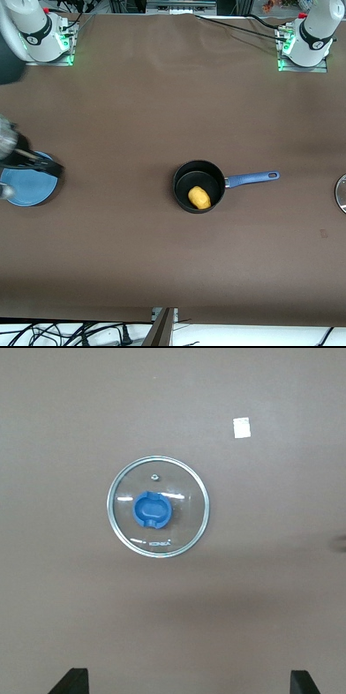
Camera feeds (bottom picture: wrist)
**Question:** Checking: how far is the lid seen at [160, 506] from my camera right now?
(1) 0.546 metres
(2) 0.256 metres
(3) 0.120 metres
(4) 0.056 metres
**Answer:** (1)

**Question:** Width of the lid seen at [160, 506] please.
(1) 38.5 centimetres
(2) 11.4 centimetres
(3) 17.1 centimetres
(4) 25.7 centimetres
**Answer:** (3)

